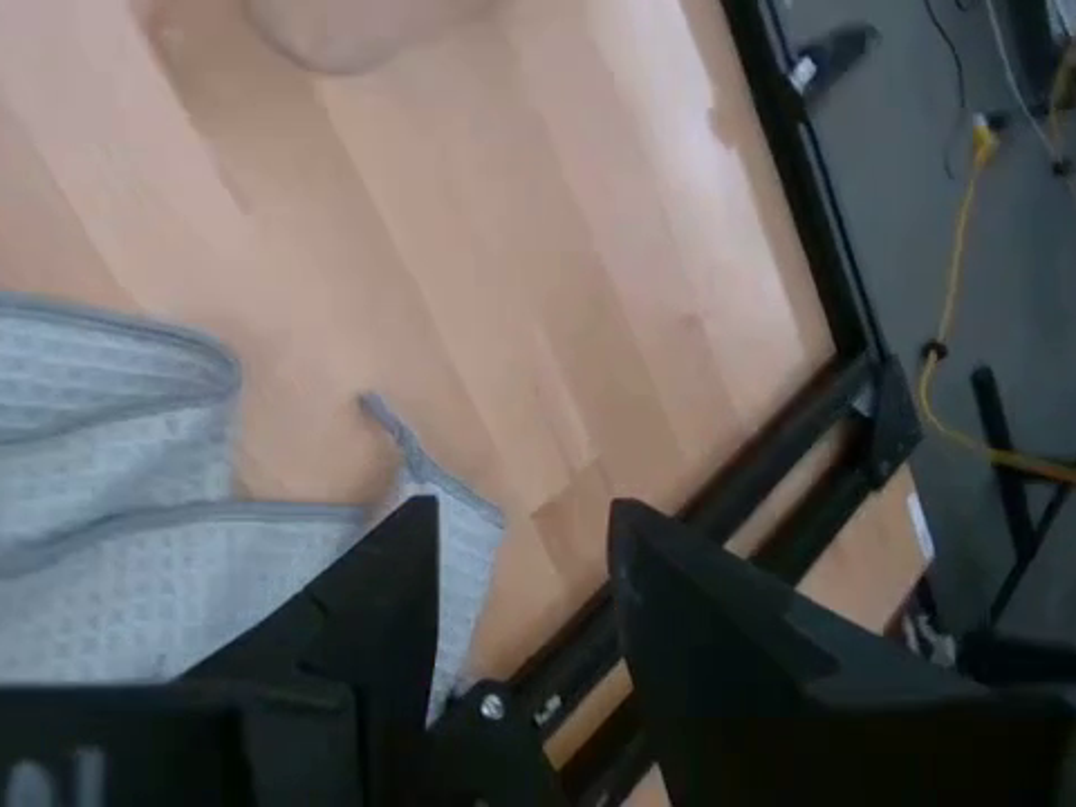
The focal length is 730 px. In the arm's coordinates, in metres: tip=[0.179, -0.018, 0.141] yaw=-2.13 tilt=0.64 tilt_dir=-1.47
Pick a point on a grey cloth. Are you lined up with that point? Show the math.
Grey cloth: pixel (5, 539)
Going straight down, the gripper lands at: (260, 458)
Error right in the picture ≈ -0.073 m
Error up in the picture ≈ -0.019 m
Picture right, in the arm's axes = (cos(yaw), sin(yaw)) = (cos(-2.13), sin(-2.13)) = (-0.531, -0.848)
Picture up, in the arm's axes = (-sin(yaw), cos(yaw)) = (0.848, -0.531)
Move = error right × picture right + error up × picture up = -0.073 × (-0.531, -0.848) + (-0.019) × (0.848, -0.531) = (0.023, 0.072) m
Target = tip + move = (0.179, -0.018) + (0.023, 0.072) = (0.202, 0.054) m
Length of the move = √(0.023² + 0.072²) = 0.076 m
Lined up (within 0.02 m)? 0.076 ≥ 0.02, so no
